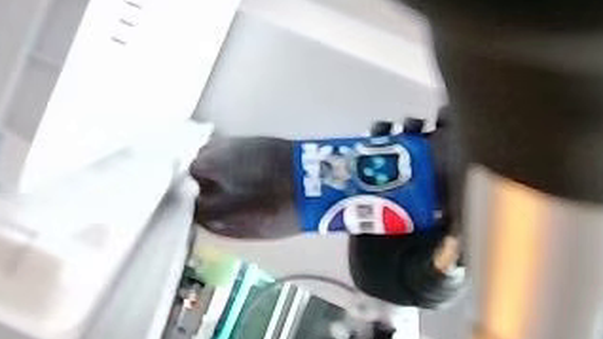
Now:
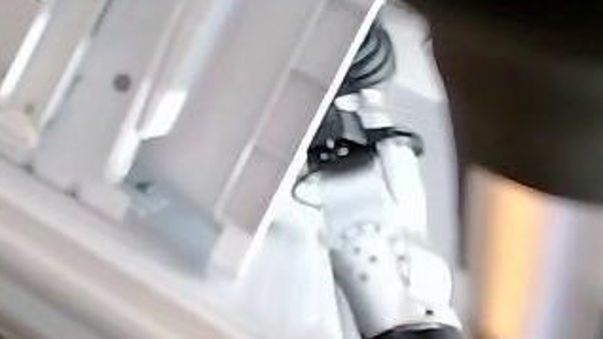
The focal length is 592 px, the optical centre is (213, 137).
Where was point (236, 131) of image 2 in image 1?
[11, 41]
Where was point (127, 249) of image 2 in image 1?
out of view
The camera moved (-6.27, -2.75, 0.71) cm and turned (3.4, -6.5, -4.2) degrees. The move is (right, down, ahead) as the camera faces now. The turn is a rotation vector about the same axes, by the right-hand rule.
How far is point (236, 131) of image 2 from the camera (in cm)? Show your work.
Same point in image 1: (11, 41)
Lens distortion: small
With the camera's turn undone = (11, 41) rotated by (-3.4, 6.5, 4.2) degrees = (91, 68)
Shift in x = 91 − 236 = -145 px
Pixels from centre = 91 − 213 = -122 px
Depth = (focal length × move right − pixels from centre × move ahead) ÷ shift = (592 × (-6.27) − (-122) × 0.71) ÷ (-145) = (-3711.84 − (-86.62)) ÷ (-145) = -3625.22 ÷ (-145) = 25.0 cm
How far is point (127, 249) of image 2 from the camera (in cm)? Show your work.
Same point in image 1: out of view, so can't triangulate
Depth ≈ 23.7 cm
